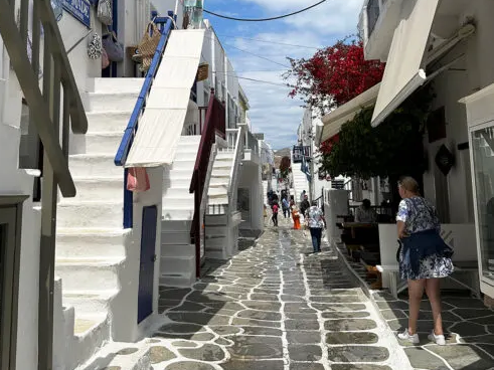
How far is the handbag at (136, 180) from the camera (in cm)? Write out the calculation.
Endpoints: (137, 167), (137, 192)
Physical span ≈ 28.8 cm
Apparent span = 192 - 167 = 25 px
Focal length ≈ 570 px
Depth = focal length · physical span / apparent span = 570 · 28.8 / 25 = 656.6 cm
